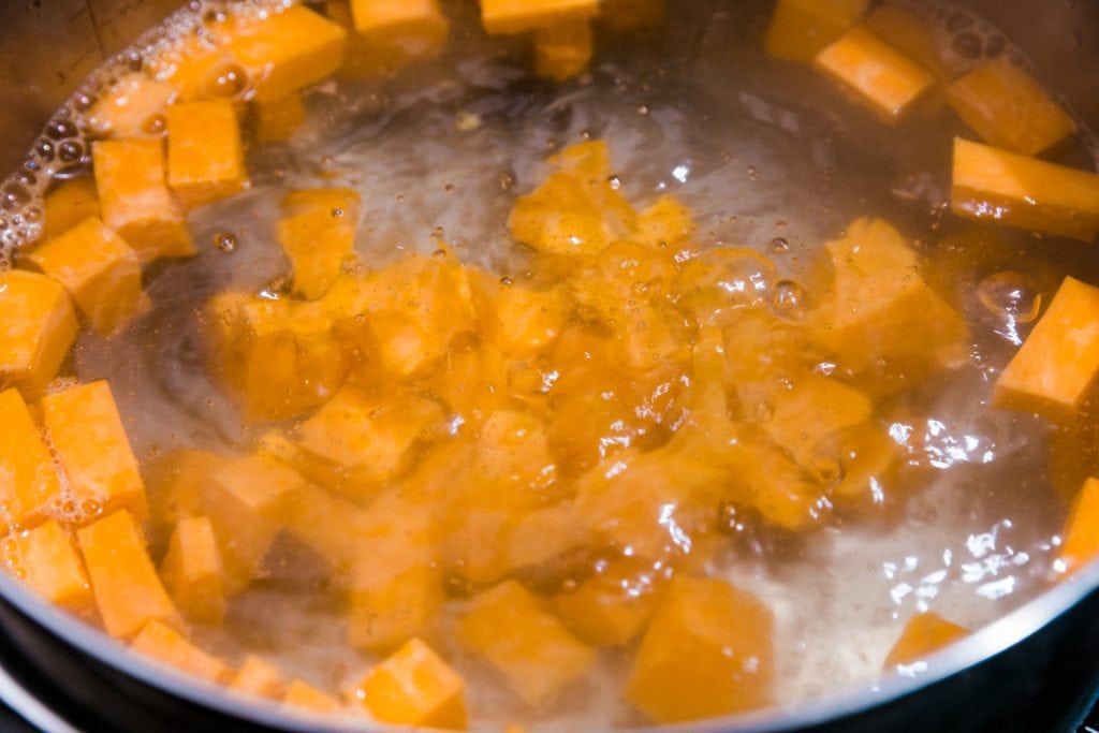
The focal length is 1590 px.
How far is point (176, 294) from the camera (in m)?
0.315
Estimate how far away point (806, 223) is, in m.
0.325
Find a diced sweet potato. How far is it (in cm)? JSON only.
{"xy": [703, 654], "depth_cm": 25.8}
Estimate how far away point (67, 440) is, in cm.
28.1
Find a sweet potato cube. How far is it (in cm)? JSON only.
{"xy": [884, 305], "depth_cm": 30.2}
